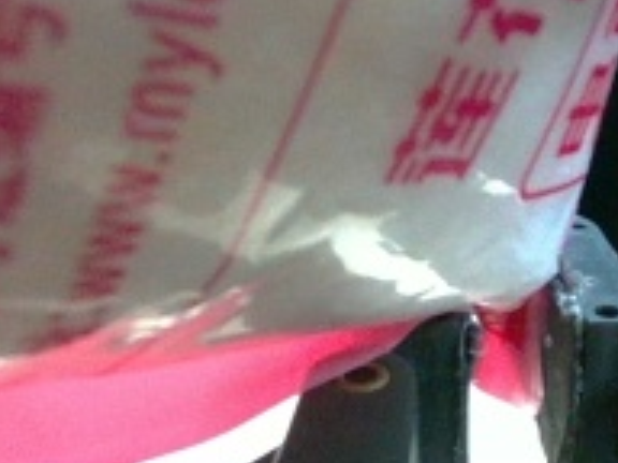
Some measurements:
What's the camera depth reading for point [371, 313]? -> It's roughly 0.075 m from the lens.
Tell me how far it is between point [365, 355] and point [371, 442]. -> 0.015 m
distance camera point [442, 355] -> 0.081 m from the camera.
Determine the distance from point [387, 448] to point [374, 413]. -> 0.006 m or so.
